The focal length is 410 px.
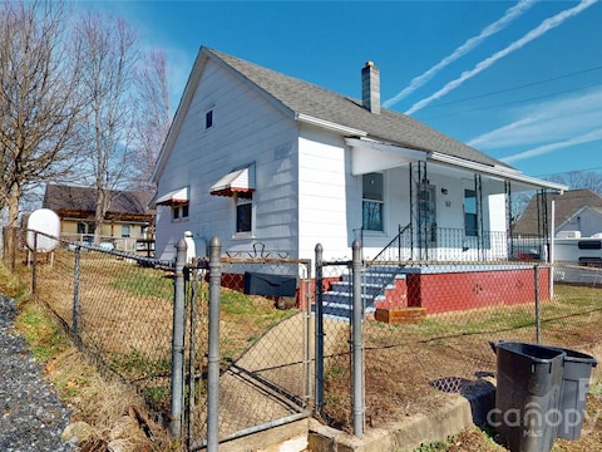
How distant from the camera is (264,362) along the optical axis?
4.98m

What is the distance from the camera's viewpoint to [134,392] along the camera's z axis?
139 inches

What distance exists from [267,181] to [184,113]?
558 cm

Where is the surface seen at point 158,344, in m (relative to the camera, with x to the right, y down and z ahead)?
(-1.83, 1.52, 5.28)

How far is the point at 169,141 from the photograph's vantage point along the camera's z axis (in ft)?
46.6

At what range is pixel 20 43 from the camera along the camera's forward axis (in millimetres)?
14205

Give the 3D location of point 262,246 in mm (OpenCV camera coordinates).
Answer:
(-905, 488, 9687)

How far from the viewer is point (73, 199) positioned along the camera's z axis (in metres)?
32.3

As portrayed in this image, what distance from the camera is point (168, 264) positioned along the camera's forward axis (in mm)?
3063

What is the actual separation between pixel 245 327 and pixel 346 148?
4.99 meters

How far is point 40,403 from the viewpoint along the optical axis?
12.1 ft

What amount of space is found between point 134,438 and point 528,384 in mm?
3190

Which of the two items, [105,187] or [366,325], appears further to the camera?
[105,187]

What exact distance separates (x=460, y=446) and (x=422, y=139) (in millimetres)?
10254

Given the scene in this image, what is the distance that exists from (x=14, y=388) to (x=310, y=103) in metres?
8.41

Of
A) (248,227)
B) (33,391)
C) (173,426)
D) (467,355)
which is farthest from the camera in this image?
(248,227)

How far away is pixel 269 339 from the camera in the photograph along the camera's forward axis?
5.85m

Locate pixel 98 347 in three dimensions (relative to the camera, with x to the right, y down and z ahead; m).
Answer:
(-2.42, 1.44, 4.91)

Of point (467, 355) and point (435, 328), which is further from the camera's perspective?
point (435, 328)

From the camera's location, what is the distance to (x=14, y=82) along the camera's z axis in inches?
561

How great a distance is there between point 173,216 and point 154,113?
15141mm

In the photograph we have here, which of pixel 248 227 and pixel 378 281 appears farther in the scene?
pixel 248 227

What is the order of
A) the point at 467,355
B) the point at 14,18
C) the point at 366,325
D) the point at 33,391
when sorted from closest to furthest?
the point at 33,391
the point at 467,355
the point at 366,325
the point at 14,18
